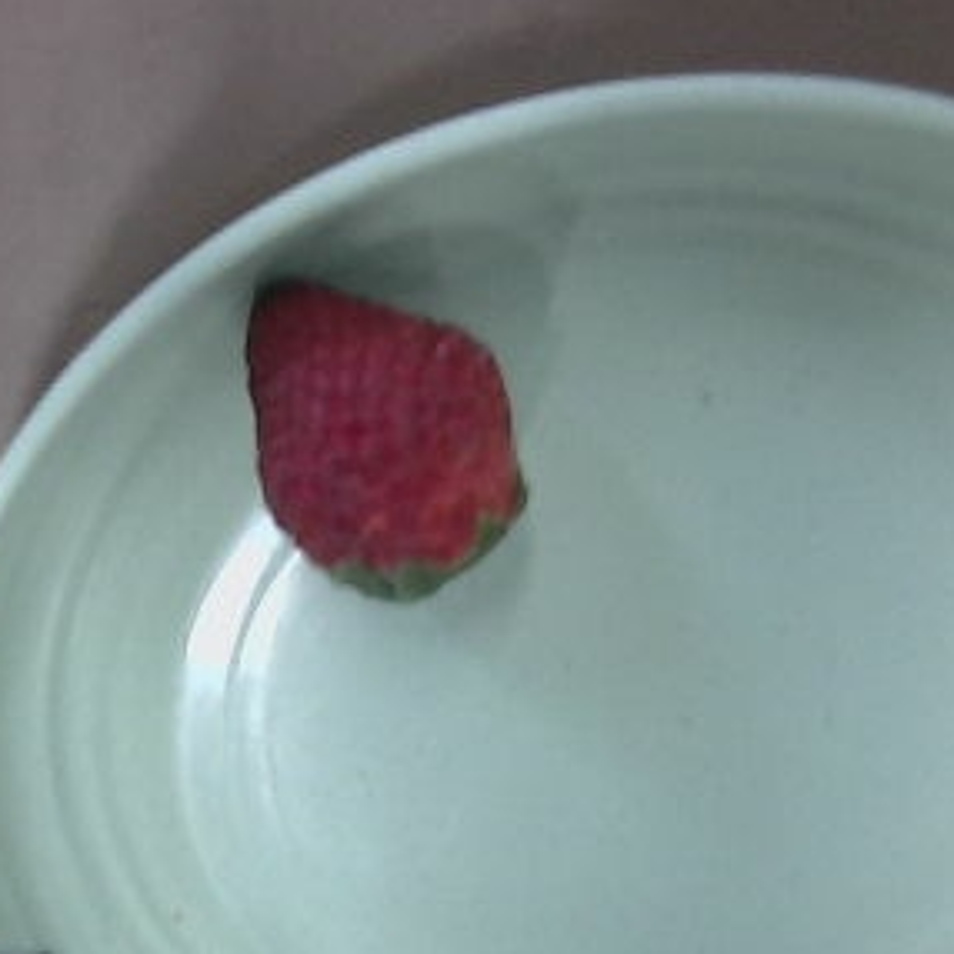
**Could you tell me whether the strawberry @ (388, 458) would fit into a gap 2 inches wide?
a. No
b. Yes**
b.

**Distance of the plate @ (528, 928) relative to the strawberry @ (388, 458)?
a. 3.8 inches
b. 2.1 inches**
a.

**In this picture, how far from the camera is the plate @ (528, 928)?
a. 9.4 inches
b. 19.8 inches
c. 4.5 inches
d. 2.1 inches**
a.

